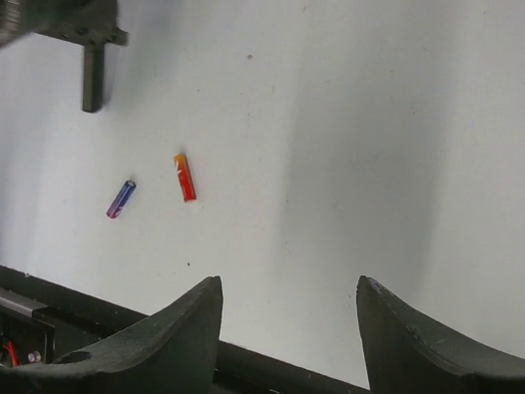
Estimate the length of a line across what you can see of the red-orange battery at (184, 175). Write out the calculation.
Real size ≈ 4.4 cm
Edges: (179, 154), (190, 200)
Apparent size = √((190 - 179)² + (200 - 154)²) = 47 px
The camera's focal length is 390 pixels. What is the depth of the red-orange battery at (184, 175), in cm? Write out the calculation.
Depth = focal length × real size / apparent size = 390 × 4.4 / 47 = 36.5 cm
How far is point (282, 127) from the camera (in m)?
0.316
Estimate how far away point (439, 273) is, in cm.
27.6
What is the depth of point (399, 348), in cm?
9.1
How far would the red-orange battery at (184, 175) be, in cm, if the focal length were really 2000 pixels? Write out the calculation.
Depth = focal length × real size / apparent size = 2000 × 4.4 / 47 = 187.2 cm
